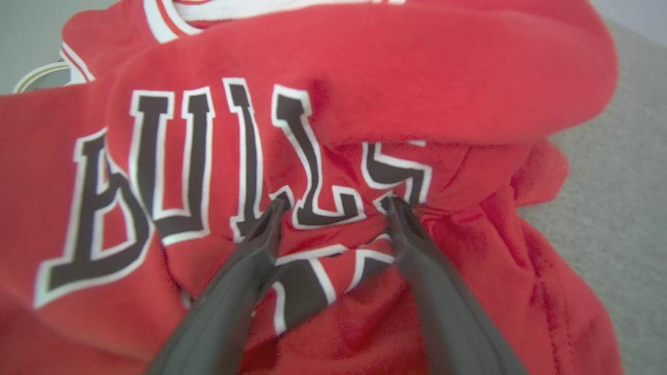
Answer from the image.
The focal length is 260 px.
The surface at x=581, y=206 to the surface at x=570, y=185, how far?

0.9 cm

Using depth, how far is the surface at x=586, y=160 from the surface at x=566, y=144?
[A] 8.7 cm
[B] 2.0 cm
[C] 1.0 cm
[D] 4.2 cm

C

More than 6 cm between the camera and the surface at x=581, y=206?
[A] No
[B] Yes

B

